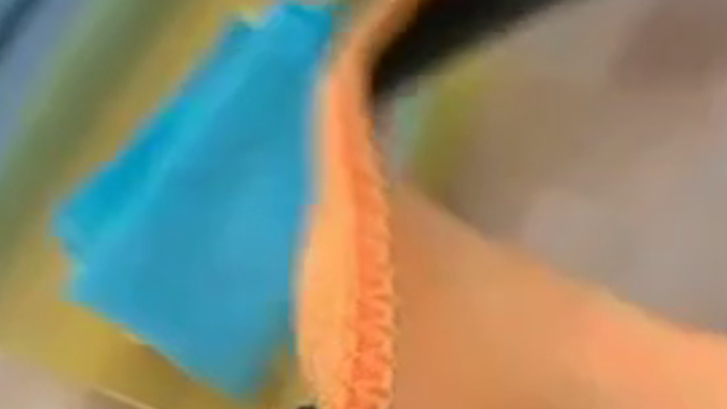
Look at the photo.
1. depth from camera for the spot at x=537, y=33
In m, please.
The spot at x=537, y=33 sits about 0.422 m away.
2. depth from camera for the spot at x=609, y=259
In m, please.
The spot at x=609, y=259 sits about 0.357 m away.
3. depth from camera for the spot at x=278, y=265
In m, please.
The spot at x=278, y=265 sits about 0.336 m away.
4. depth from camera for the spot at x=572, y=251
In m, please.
The spot at x=572, y=251 sits about 0.362 m away.
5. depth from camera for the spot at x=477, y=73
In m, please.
The spot at x=477, y=73 sits about 0.407 m away.
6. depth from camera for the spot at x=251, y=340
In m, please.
The spot at x=251, y=340 sits about 0.325 m away.
